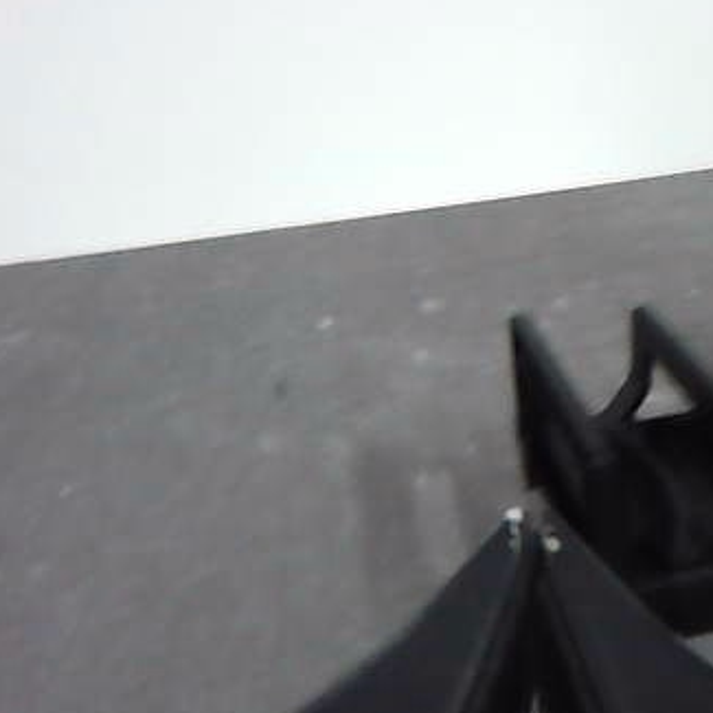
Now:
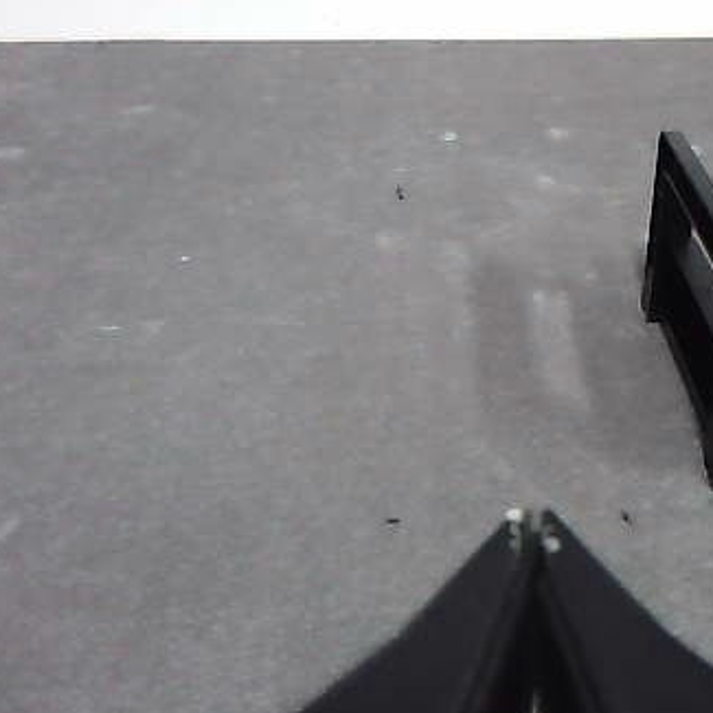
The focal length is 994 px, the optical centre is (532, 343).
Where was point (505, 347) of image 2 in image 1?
[392, 538]
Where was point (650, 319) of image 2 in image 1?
[531, 485]
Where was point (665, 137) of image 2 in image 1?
[515, 320]
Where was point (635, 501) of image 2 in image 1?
hidden
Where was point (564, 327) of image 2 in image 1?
[449, 508]
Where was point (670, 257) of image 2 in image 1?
[537, 428]
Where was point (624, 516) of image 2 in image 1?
hidden
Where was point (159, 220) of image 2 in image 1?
[39, 454]
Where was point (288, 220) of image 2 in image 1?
[170, 434]
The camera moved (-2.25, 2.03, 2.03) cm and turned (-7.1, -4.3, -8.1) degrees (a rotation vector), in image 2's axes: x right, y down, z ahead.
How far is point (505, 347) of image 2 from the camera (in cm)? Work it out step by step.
Match in image 1: (392, 538)
Lens distortion: small
With the camera's turn undone = (392, 538) rotated by (7.1, 4.3, 8.1) degrees = (452, 396)
Parallax in x = 452 - 505 = -53 px
Pixels from centre = 452 - 532 = -80 px
Depth = (focal length · move right - pixels from centre · move ahead) / parallax = (994 · (-2.25) - (-80) · 2.03) / (-53) = (-2236.5 - (-162.4)) / (-53) = -2074.1 / (-53) = 39.1 cm
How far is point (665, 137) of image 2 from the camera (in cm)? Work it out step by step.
Match in image 1: (515, 320)
Lens distortion: small
With the camera's turn undone = (515, 320) rotated by (7.1, 4.3, 8.1) degrees = (602, 199)
Parallax in x = 602 - 665 = -63 px
Pixels from centre = 602 - 532 = 70 px
Depth = (focal length · move right - pixels from centre · move ahead) / parallax = (994 · (-2.25) - 70 · 2.03) / (-63) = (-2236.5 - 142.1) / (-63) = -2378.6 / (-63) = 37.8 cm
